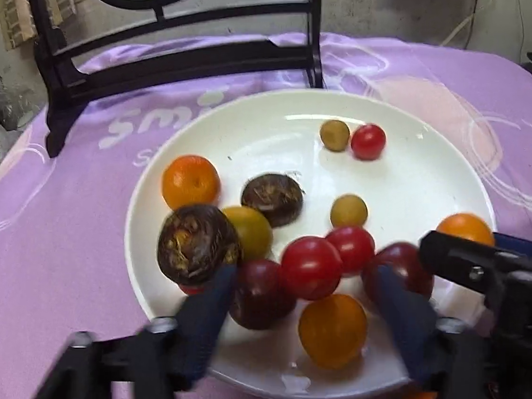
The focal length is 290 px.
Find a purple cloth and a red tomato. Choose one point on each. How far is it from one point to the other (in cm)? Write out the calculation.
Purple cloth: at (56, 206), depth ≈ 20.7 cm
Red tomato: at (310, 262), depth ≈ 12.0 cm
Offset across the image ≈ 24.7 cm
Depth offset = 20.7 − 12.0 = 8.7 cm
Distance = √(offset across the image² + depth offset²) = √(24.7² + 8.7²) = 26.2 cm
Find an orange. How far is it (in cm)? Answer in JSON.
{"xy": [190, 178], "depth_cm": 18.5}
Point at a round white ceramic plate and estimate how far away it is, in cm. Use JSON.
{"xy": [421, 181], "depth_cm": 22.9}
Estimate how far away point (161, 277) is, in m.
0.157
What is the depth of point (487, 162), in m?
0.246
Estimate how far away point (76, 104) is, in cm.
29.5
